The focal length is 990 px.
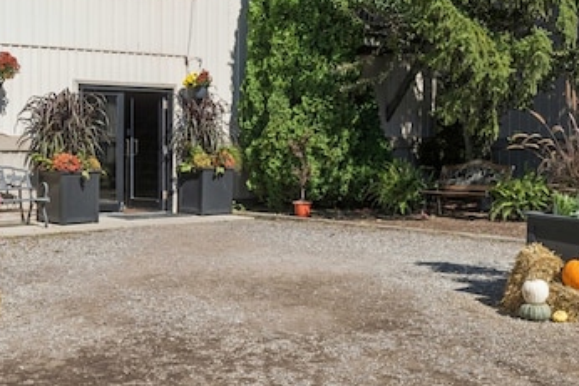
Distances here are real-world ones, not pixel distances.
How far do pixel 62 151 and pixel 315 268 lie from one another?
4909 mm

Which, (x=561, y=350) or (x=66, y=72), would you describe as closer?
(x=561, y=350)

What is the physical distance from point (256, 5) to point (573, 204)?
8400 mm

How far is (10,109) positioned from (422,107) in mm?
8098

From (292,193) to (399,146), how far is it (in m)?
3.33

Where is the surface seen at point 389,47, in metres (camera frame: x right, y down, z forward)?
(1.56, -2.29, 15.44)

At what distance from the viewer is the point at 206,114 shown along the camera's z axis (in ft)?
50.4

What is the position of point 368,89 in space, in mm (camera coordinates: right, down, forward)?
(1268, -1658, 15735)

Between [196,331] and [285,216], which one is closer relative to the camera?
[196,331]

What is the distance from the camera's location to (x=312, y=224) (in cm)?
1417

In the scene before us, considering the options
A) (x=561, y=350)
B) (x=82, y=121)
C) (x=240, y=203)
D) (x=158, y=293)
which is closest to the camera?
(x=561, y=350)

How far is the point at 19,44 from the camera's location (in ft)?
44.9

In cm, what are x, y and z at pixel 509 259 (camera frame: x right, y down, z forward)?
(242, 73, 1096)

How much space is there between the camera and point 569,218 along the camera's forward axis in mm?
8036

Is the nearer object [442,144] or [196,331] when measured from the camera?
[196,331]

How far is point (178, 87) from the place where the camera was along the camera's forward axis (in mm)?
15472

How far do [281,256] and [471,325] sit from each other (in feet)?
12.8

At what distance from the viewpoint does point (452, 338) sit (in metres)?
7.07

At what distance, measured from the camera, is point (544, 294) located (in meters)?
7.68

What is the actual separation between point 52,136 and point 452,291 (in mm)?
6805

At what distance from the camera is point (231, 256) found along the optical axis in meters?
11.1

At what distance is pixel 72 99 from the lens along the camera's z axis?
13.7 metres

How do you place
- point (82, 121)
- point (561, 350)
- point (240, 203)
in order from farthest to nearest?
point (240, 203) > point (82, 121) > point (561, 350)
